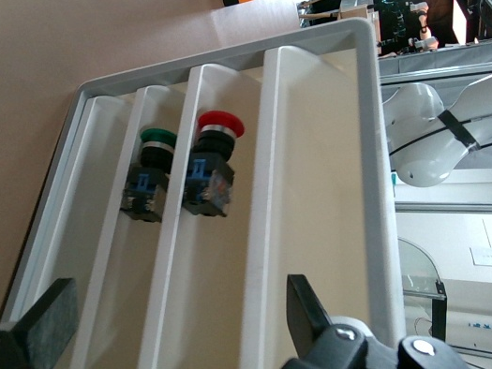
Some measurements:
Turning the picture 90 degrees anticlockwise into portrait, which half would hold the green-capped button near column 152, row 171, the bottom or top?
Bottom
Suppose the image is cut in two down the middle and only the right piece is saved. Is the green-capped button near column 152, row 171 in the saved piece?
No
